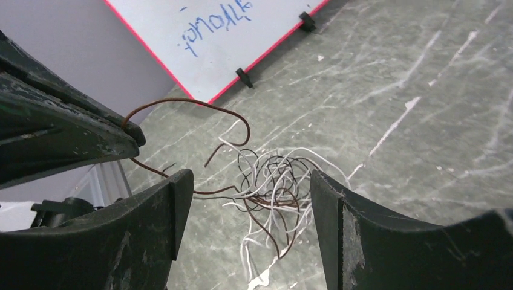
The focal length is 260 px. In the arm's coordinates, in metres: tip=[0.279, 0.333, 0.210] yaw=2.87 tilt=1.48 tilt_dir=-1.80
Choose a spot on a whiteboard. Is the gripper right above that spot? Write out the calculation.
Whiteboard: at (207, 37)
Spot straight below the gripper: (341, 248)
Gap right in the image ≈ -0.156 m
Gap up in the image ≈ 0.365 m
Image right, in the arm's axes = (cos(yaw), sin(yaw)) = (cos(2.87), sin(2.87)) = (-0.963, 0.268)
Image up, in the arm's axes = (-sin(yaw), cos(yaw)) = (-0.268, -0.963)
Move = gap right × image right + gap up × image up = -0.156 × (-0.963, 0.268) + 0.365 × (-0.268, -0.963) = (0.052, -0.393) m
Goal = tip + move = (0.279, 0.333) + (0.052, -0.393) = (0.331, -0.060) m
Length of the move = √(0.052² + (-0.393)²) = 0.396 m
Lined up (within 0.02 m)? 0.396 ≥ 0.02, so no
